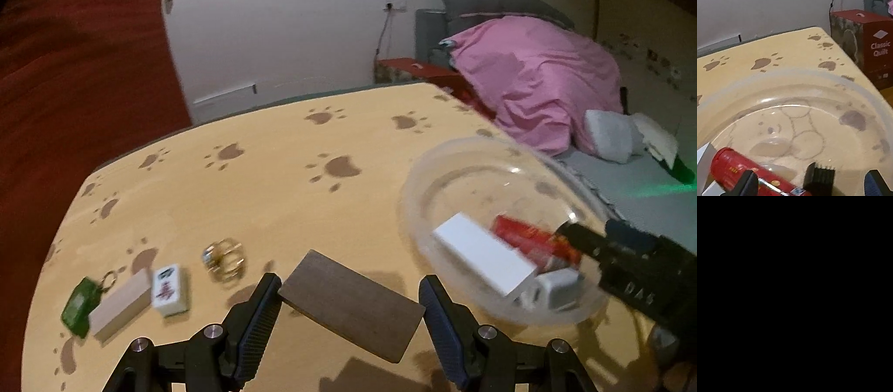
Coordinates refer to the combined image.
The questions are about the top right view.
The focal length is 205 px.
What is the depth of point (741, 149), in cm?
20.7
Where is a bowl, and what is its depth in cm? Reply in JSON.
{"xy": [887, 125], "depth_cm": 16.3}
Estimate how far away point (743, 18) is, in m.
1.433
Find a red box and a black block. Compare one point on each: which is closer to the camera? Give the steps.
Red box: pixel (874, 46), depth ≈ 121.9 cm
Black block: pixel (819, 179), depth ≈ 13.9 cm
Compare the depths: 13.9 < 121.9
Closer to the camera: black block
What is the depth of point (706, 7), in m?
1.291
